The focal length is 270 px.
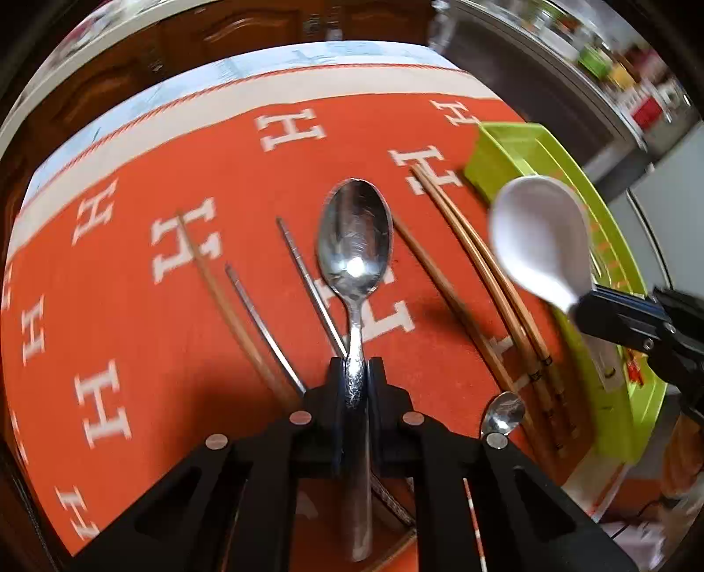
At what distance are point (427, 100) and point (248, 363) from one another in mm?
282

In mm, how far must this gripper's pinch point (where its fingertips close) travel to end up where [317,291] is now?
42

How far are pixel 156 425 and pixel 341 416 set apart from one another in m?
0.110

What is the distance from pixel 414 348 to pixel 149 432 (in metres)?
0.155

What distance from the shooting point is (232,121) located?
17.2cm

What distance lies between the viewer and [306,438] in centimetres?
7.2

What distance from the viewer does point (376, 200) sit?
0.133 meters

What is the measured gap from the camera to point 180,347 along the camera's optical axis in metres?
0.122

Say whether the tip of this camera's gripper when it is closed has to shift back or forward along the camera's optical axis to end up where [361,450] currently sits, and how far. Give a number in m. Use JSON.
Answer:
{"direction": "back", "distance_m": 0.025}

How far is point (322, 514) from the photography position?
0.348ft

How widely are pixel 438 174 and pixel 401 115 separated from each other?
75mm

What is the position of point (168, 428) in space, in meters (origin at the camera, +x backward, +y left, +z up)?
(-0.108, 0.097, -0.070)

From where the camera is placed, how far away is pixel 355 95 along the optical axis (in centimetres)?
20.0

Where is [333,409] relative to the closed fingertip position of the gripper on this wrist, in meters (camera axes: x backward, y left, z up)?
(0.049, 0.005, -0.001)

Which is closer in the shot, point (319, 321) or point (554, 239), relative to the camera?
point (554, 239)

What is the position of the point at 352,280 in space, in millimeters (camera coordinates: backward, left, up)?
(-134, -1, 9)

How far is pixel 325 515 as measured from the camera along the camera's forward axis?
10.6 cm

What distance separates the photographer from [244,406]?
0.119 m

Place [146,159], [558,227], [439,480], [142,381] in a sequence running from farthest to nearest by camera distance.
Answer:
[146,159] > [142,381] > [558,227] > [439,480]

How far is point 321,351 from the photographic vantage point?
132 millimetres

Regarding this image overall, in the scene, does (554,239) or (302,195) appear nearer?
(554,239)

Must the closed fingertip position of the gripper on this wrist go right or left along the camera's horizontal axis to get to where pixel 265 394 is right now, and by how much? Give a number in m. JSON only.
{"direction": "left", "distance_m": 0.041}

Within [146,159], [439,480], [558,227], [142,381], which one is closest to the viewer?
[439,480]

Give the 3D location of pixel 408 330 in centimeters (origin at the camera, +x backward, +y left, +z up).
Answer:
(-14.1, -3.1, -1.7)

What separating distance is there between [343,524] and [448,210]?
19.6cm

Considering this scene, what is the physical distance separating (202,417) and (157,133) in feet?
0.777

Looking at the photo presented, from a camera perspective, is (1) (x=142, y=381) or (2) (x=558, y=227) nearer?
(2) (x=558, y=227)
